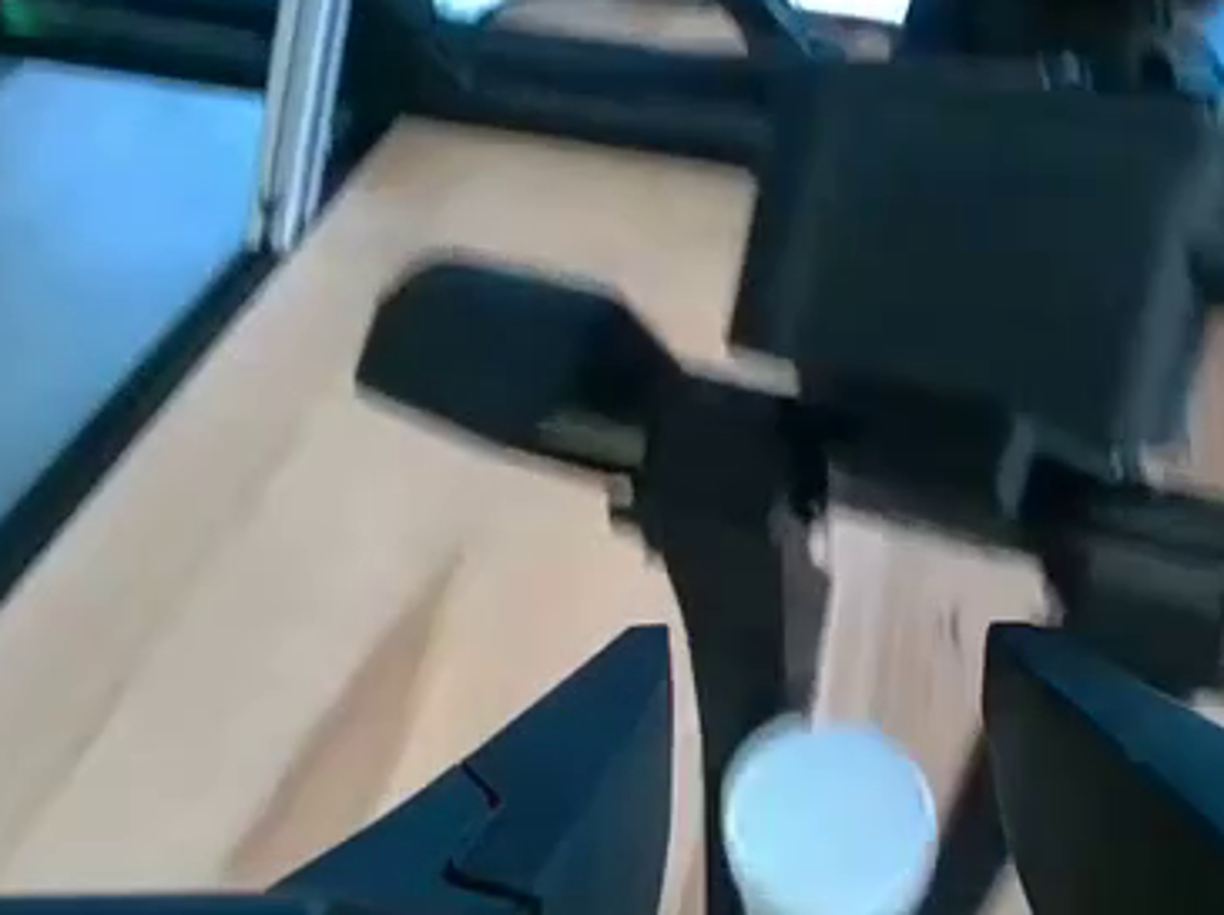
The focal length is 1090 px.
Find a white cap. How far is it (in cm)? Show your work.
Pixel: (829, 802)
Endpoints: (722, 831), (933, 831)
Span in the image = 933 - 722 = 211 px
Physical span ~ 2.4 cm
Distance from the camera = focal length * physical span / span in the image = 1090 * 2.4 / 211 = 12.4 cm
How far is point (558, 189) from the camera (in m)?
0.478
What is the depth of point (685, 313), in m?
0.424
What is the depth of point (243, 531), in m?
0.341
